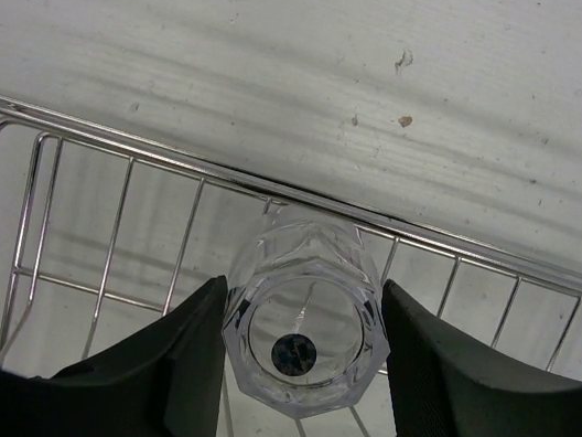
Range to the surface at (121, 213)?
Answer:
about 0.216 metres
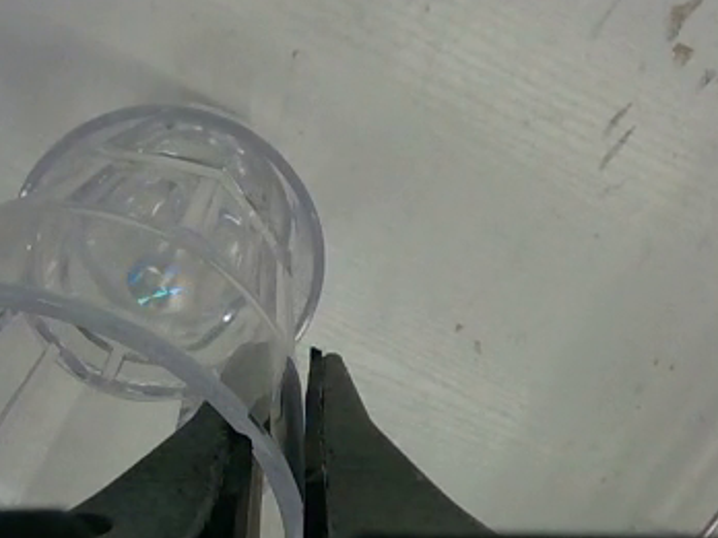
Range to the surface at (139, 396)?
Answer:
about 0.182 metres
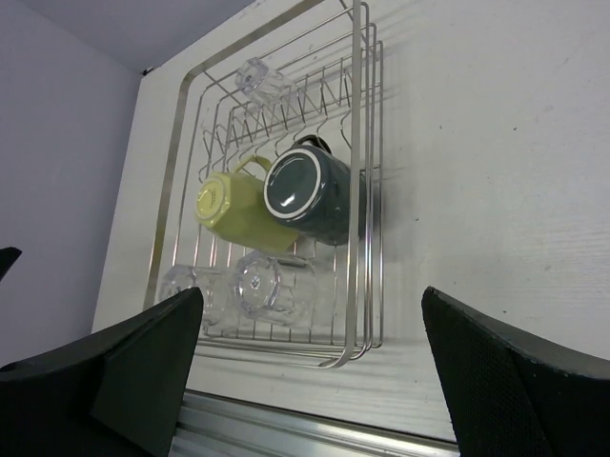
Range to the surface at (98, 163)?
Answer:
about 0.878 metres
